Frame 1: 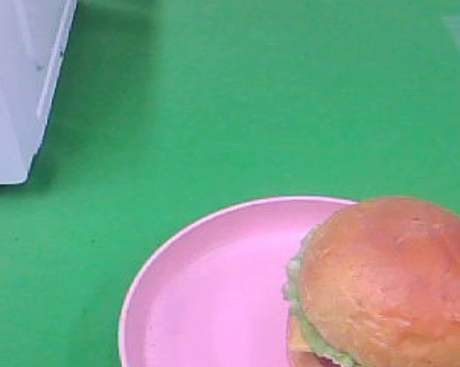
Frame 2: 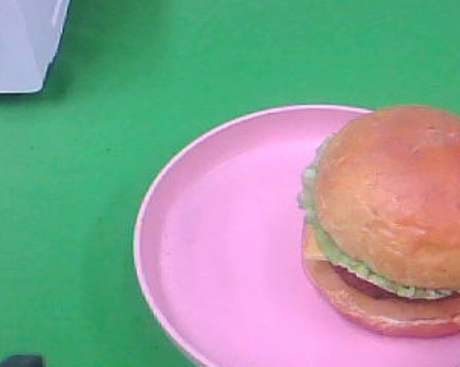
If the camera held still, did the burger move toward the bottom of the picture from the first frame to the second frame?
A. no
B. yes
A. no
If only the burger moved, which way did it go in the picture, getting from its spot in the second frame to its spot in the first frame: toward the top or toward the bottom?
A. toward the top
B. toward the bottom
B. toward the bottom
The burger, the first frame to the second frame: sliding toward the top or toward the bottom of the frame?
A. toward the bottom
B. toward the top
B. toward the top
